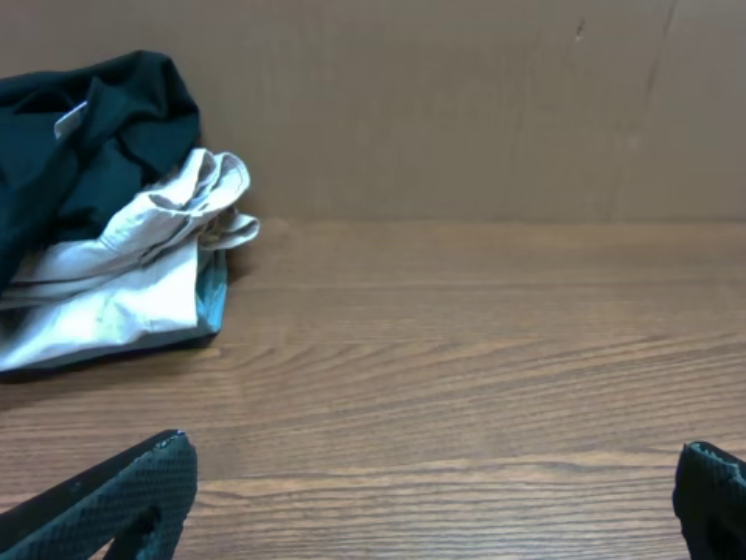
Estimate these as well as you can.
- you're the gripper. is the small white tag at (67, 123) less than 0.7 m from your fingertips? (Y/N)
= Y
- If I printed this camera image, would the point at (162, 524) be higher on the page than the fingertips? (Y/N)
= N
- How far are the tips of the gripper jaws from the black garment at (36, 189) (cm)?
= 31.1
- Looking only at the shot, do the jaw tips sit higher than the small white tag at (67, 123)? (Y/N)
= N
